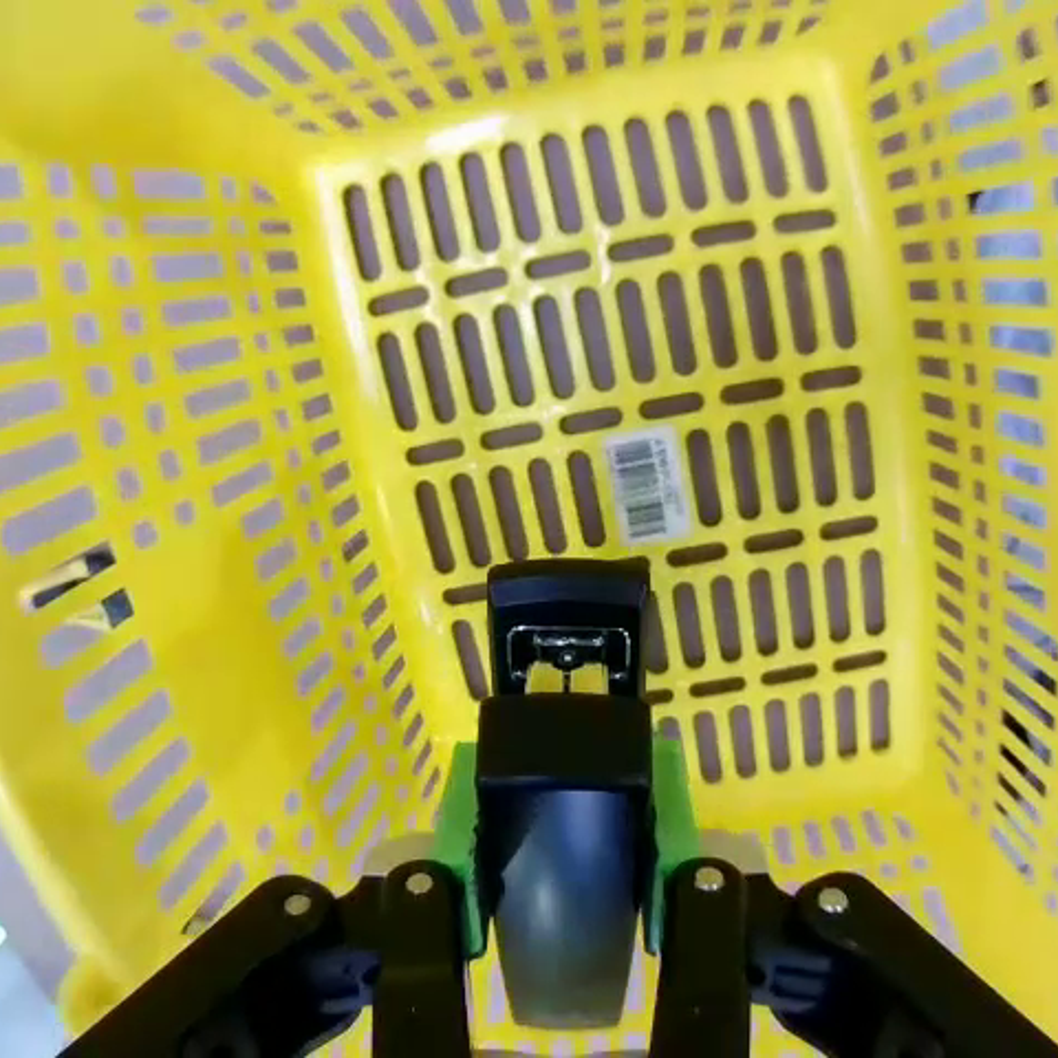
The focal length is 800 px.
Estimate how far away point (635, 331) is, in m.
0.26
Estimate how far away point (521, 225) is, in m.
0.25
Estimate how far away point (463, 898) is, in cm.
10.4
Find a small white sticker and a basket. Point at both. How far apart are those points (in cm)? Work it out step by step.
Small white sticker: at (642, 461), depth ~ 26.9 cm
Basket: at (281, 314), depth ~ 23.1 cm
Gap across the image ~ 12.2 cm
Depth gap = 26.9 - 23.1 = 3.8 cm
Total distance = sqrt(gap across the image**2 + depth gap**2) = sqrt(12.2**2 + 3.8**2) = 12.8 cm
